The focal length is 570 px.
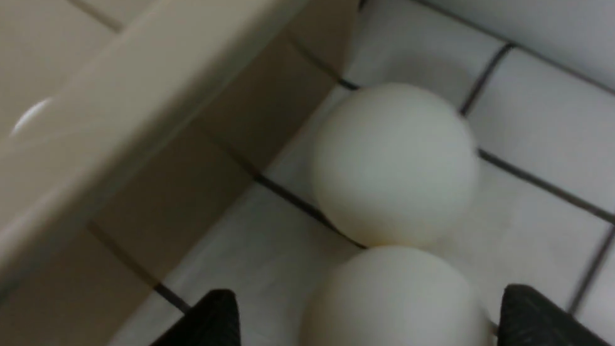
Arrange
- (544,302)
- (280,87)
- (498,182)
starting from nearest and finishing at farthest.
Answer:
1. (544,302)
2. (280,87)
3. (498,182)

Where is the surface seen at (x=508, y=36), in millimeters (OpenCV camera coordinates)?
(62, -42, 174)

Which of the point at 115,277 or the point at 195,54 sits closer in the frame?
the point at 195,54

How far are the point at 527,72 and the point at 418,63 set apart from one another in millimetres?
32

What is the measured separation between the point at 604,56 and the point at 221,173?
4.28 inches

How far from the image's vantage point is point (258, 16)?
0.07 metres

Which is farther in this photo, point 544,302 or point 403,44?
point 403,44

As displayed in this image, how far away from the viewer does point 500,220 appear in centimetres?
14.5

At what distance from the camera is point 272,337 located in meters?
0.14

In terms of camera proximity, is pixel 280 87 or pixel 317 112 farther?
pixel 317 112

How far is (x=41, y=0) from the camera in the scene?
0.20 meters

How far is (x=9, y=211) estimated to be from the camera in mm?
63

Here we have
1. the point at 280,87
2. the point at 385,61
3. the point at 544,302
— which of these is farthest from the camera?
the point at 385,61

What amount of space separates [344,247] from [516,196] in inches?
1.86

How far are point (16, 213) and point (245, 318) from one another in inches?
3.53

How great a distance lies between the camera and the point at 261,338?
0.465 ft

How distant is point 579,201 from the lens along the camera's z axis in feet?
0.47

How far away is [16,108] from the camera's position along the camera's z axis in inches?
7.30

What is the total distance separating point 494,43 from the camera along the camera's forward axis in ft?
0.56

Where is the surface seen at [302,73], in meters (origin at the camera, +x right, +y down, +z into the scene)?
(-0.001, -0.023, 0.132)

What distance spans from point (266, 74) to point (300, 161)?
0.170 ft

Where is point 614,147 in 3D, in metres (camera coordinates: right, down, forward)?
(0.083, -0.007, 0.149)
